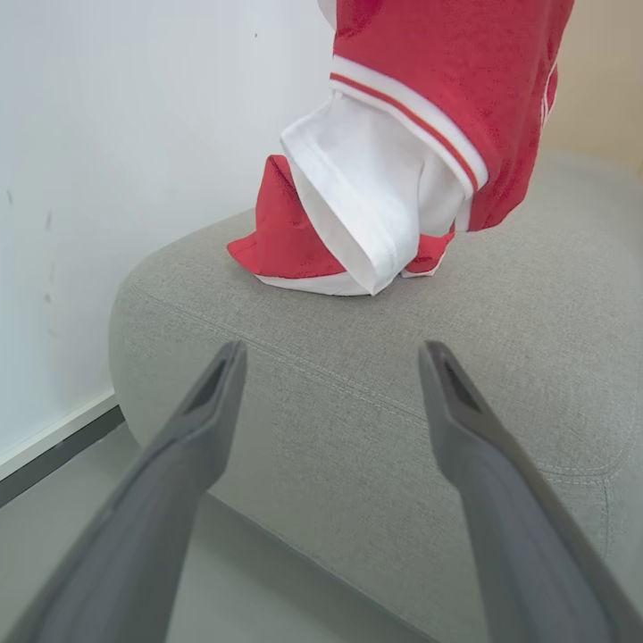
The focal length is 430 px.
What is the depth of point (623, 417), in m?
0.339
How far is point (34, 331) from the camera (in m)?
0.533
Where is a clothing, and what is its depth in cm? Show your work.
Pixel: (410, 154)
Edges: (328, 101), (526, 188)
Span in the image = √((526 − 328)² + (188 − 101)²) = 216 px
Actual span ≈ 13.2 cm
Distance from the camera = focal length × actual span ÷ span in the image = 430 × 13.2 ÷ 216 = 26.3 cm
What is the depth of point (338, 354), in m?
0.371
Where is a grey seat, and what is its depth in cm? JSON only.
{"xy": [532, 302], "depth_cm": 42.0}
